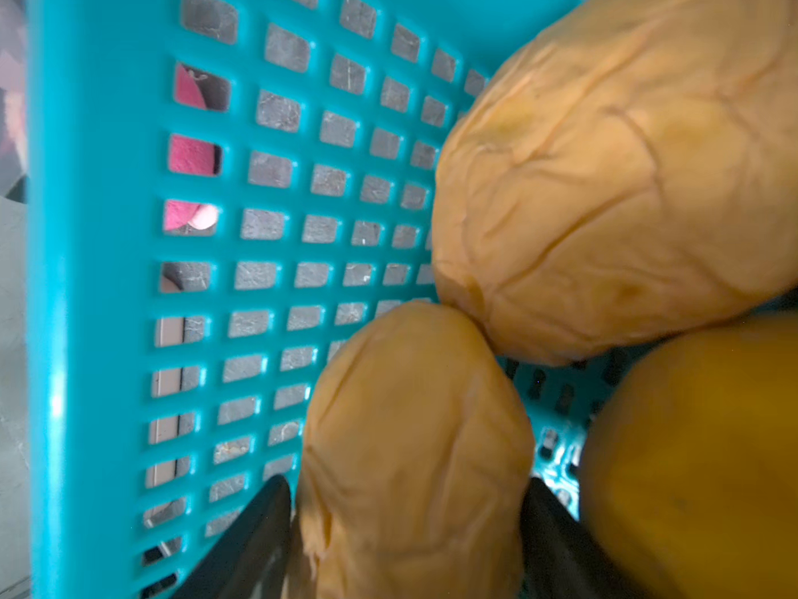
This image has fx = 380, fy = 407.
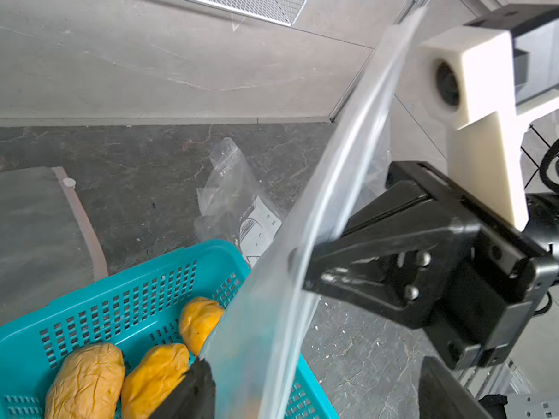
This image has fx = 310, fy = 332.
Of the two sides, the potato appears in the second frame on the left.
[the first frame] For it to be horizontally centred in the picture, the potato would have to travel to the left.
